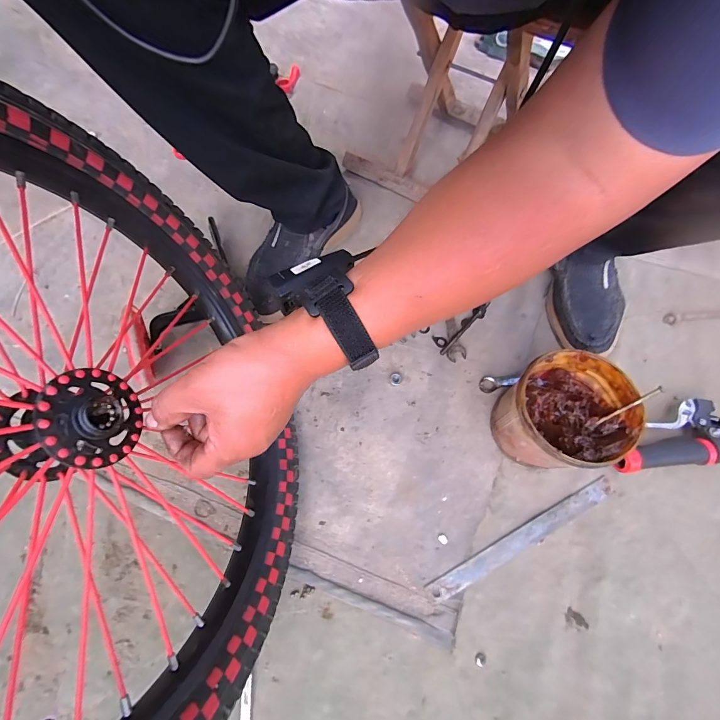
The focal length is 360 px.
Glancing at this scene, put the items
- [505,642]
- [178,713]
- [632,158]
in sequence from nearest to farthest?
[632,158], [178,713], [505,642]

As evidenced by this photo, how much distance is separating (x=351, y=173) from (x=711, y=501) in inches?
28.37

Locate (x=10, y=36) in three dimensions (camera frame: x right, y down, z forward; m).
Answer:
(-0.777, -0.719, 0.793)

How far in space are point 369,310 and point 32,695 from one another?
0.542 meters

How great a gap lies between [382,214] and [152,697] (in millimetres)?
654

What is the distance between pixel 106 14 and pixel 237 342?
23.3 centimetres

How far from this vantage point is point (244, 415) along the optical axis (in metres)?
0.235

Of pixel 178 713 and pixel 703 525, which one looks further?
pixel 703 525

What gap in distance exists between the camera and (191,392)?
23.4 centimetres

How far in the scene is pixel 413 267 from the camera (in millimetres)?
222

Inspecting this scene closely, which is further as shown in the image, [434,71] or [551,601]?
[434,71]

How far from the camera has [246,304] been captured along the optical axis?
0.446 m

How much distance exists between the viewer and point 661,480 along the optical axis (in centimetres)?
46.3

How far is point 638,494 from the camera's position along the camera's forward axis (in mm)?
453

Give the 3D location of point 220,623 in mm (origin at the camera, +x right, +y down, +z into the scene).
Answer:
(-118, 222, 300)

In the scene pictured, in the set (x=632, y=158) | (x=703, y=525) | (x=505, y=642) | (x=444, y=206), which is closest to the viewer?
(x=632, y=158)

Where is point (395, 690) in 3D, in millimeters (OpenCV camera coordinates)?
(38, 350, 378)

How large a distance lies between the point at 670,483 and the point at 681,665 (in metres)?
0.194

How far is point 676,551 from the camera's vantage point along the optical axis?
0.424m

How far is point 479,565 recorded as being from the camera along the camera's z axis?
1.374 ft

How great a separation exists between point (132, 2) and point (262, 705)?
2.064ft

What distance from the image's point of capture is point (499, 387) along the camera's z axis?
51.0 cm

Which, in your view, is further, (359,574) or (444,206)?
(359,574)
